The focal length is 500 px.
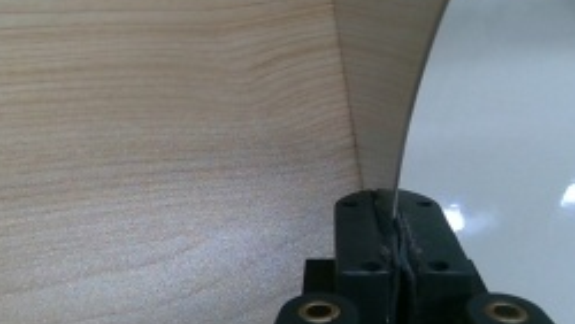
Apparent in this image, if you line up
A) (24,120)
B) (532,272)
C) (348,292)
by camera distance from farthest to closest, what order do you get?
1. (24,120)
2. (532,272)
3. (348,292)

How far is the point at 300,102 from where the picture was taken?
0.452 ft

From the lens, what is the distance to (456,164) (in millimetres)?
128

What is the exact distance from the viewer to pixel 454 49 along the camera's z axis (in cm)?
14.9

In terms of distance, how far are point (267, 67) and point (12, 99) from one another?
66 mm

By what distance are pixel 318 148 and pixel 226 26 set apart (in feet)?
0.160

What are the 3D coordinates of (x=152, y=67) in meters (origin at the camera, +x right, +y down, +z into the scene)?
(-0.036, -0.025, 0.143)

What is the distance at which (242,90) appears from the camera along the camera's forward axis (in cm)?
14.0

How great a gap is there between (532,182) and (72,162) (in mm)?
117

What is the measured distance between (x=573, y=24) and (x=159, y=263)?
14.4cm

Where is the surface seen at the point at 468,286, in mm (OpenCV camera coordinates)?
(27, 19, 71)

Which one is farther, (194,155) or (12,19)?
(12,19)

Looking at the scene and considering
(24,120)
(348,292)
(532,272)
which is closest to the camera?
(348,292)

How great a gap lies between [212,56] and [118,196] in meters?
0.048

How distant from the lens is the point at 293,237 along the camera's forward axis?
11.8 cm

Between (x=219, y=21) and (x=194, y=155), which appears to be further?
(x=219, y=21)

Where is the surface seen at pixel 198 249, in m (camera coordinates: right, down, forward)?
(-0.020, 0.020, 0.116)

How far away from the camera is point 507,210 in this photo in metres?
0.122

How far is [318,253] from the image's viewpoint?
11.6 cm

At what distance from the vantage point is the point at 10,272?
0.371 feet

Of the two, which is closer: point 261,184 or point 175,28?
point 261,184

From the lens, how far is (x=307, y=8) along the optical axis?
6.15 inches

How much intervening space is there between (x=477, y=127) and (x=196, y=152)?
0.075 metres
